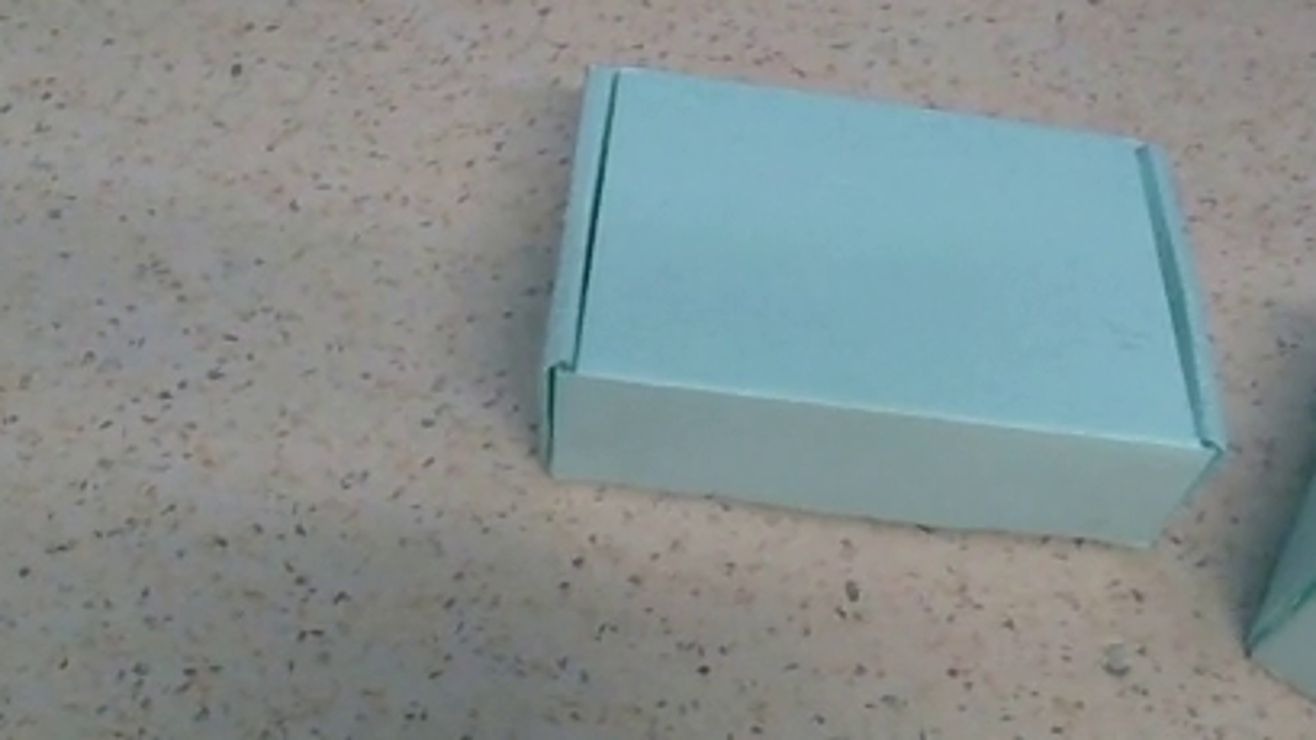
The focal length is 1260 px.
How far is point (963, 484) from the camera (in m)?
0.293
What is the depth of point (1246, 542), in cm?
31.9
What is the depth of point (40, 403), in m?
0.294
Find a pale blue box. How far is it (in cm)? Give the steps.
Location: (834, 304)
Edges: (560, 267), (1211, 354)
Apparent size = sqrt((1211 - 560)**2 + (354 - 267)**2) = 657 px
Real size ~ 15.4 cm
Depth = focal length * real size / apparent size = 1260 * 15.4 / 657 = 29.5 cm
